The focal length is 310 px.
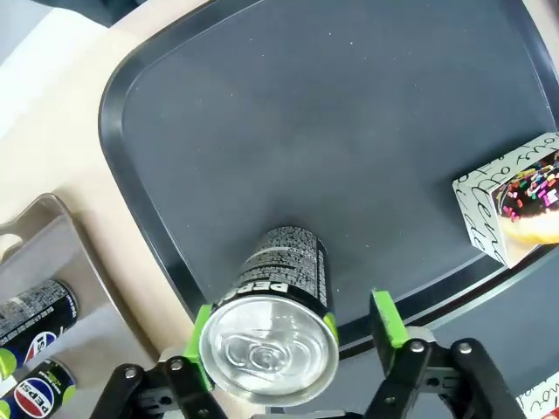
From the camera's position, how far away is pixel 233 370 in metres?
0.110

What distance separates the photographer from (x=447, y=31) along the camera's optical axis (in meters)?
0.174

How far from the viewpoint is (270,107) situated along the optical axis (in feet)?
0.653

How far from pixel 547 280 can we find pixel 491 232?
132 mm

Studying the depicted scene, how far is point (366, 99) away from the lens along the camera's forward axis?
193 millimetres

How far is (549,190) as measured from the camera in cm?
12.1

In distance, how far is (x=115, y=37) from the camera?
0.192m

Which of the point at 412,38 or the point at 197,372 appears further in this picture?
the point at 412,38

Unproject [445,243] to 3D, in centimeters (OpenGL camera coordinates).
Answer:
(11.8, -1.3, -21.2)

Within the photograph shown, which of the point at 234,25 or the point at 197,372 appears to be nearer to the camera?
the point at 197,372

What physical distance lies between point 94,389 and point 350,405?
280mm

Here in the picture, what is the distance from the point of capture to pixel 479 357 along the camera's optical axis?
0.085 m

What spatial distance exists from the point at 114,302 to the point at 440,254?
0.264 meters

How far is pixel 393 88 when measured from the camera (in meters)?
0.189

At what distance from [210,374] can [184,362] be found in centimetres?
1.4

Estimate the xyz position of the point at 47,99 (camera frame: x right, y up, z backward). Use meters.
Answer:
(-0.212, 0.113, -0.207)

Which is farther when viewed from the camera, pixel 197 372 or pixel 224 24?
pixel 224 24
